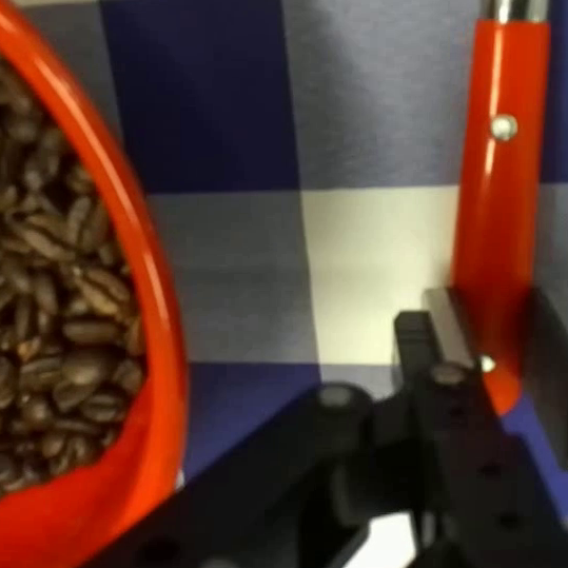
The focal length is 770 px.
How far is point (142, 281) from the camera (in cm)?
13.5
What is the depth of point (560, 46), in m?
0.154
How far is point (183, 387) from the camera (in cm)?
14.3
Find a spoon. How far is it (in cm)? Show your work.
Location: (501, 181)
Edges: (465, 138), (541, 146)
Apparent size = sqrt((541 - 465)^2 + (146 - 138)^2) = 76 px
True size: about 1.5 cm
Depth = focal length * true size / apparent size = 770 * 1.5 / 76 = 15.2 cm
